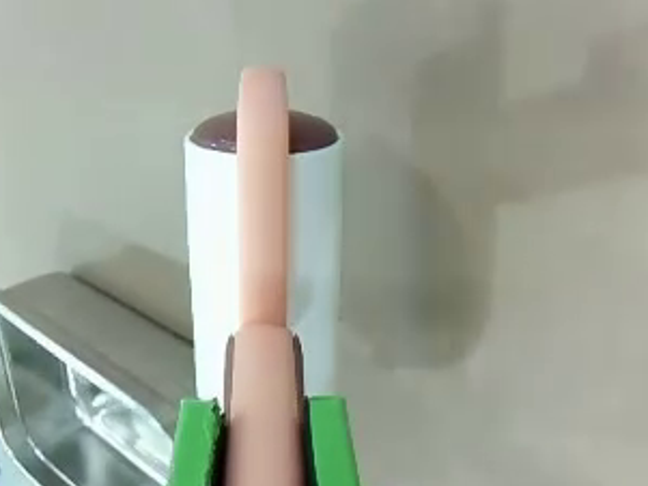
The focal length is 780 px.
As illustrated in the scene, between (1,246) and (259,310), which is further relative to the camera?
(1,246)

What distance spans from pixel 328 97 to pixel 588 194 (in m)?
0.094

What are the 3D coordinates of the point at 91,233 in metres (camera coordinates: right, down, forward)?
(-0.118, -0.005, 0.384)

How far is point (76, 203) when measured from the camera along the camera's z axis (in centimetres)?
38.5

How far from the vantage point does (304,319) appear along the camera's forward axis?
0.197 meters

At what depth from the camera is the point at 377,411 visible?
290 mm

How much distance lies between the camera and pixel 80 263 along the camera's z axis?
0.403 m

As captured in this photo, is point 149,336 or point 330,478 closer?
point 330,478

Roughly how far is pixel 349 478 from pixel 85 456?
0.356 meters

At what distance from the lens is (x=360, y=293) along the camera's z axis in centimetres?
27.6

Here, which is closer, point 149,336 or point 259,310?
point 259,310

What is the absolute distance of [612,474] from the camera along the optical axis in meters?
0.229

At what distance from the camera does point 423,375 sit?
0.269 metres

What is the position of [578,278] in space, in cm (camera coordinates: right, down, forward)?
(7.4, 1.0, 21.8)

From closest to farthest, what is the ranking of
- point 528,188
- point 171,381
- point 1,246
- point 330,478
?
point 330,478 < point 528,188 < point 171,381 < point 1,246

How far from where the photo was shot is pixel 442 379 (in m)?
0.264

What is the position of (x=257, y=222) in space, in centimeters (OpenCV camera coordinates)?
(-1.5, -0.4, 17.0)

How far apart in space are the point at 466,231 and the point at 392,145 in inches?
1.41

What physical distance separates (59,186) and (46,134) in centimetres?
2.8

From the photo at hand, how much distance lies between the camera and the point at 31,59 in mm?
371

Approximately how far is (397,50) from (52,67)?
20.1 cm

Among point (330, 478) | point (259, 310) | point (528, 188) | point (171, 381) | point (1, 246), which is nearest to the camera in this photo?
point (330, 478)

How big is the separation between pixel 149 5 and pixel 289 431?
0.709ft
